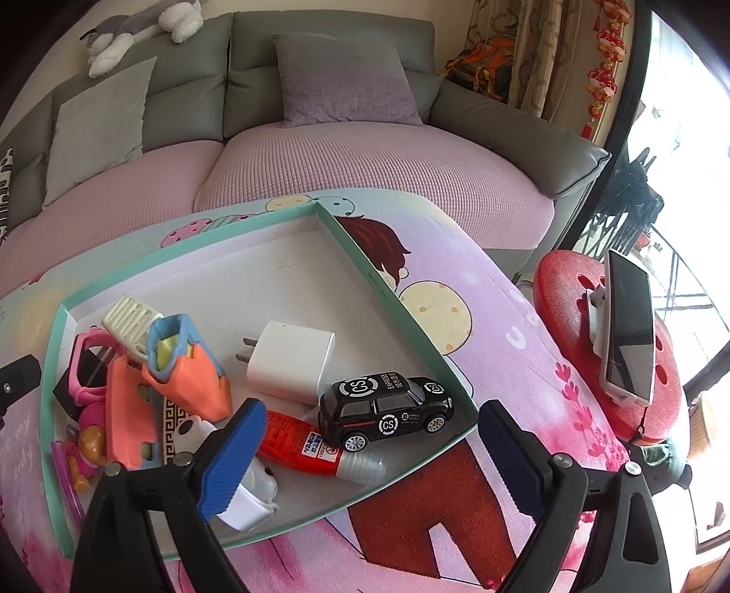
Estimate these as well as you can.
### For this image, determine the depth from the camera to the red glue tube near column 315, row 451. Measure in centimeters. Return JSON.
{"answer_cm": 12.6}

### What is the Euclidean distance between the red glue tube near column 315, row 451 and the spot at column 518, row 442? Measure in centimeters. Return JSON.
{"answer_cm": 9.3}

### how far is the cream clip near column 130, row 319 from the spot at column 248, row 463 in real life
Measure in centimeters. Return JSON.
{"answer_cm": 12.2}

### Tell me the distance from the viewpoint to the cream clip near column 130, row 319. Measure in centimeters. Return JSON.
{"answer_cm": 12.7}

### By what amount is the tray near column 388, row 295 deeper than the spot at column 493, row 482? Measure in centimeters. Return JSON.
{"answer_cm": 5.4}

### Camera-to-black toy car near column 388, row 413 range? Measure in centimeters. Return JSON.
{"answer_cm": 13.0}

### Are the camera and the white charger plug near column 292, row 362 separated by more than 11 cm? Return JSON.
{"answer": true}

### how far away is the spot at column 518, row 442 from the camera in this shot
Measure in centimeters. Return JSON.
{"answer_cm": 7.7}

